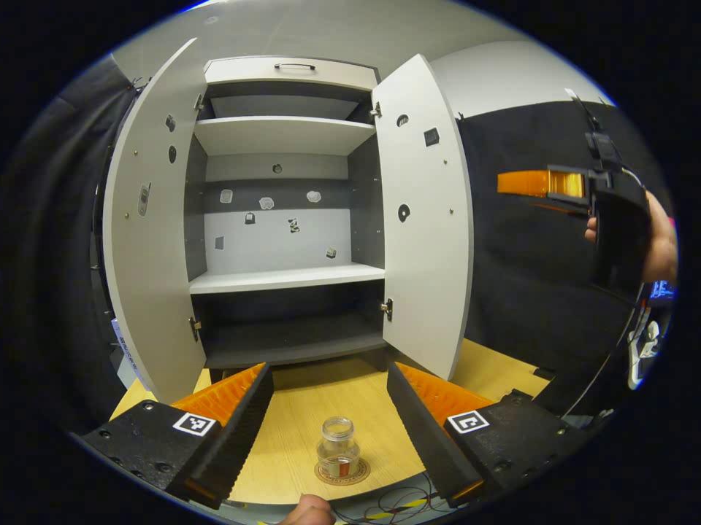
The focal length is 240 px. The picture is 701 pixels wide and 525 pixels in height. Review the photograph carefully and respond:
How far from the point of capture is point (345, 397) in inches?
19.41

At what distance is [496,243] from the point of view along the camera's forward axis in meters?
1.033

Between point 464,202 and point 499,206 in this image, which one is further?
point 499,206

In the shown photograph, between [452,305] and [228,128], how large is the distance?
68.1cm

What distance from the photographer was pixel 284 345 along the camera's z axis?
1.820ft

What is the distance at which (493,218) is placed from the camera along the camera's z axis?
3.393ft

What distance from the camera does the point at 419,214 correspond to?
1.395 feet

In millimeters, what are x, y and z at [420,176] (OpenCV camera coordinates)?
(136, -185, 406)

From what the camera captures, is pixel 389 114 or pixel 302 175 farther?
pixel 302 175

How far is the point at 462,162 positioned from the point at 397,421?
0.589 metres

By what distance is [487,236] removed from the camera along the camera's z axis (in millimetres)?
1073

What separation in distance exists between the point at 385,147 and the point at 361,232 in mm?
307

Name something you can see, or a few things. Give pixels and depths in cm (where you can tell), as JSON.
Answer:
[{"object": "round coaster", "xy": [321, 475]}, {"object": "cabinet", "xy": [286, 211], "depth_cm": 70.9}]

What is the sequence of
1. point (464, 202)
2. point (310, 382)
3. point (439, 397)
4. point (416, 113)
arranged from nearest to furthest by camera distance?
point (439, 397) < point (464, 202) < point (416, 113) < point (310, 382)

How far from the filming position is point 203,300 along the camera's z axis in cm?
51.7

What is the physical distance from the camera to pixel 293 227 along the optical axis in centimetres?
72.2

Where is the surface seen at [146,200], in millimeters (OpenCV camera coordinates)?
(-280, -101, 220)

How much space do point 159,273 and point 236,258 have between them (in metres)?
0.410
